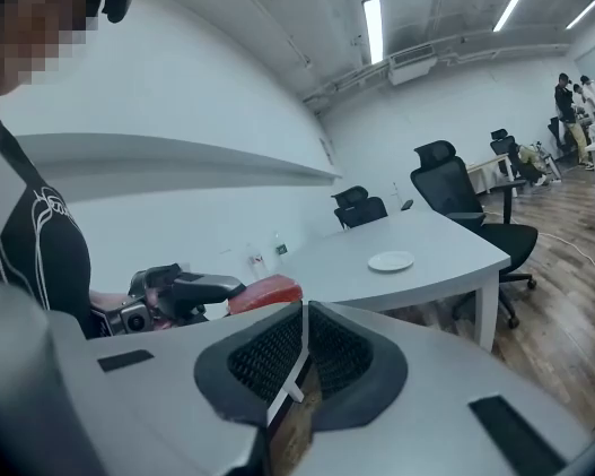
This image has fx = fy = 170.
more distant of the point at (393,197) / the point at (201,242) - the point at (393,197)
more distant of the point at (279,260) / the point at (362,261) - the point at (279,260)
more distant of the point at (227,78) / the point at (339,136) - the point at (339,136)
range to the point at (239,187) - 106.5cm
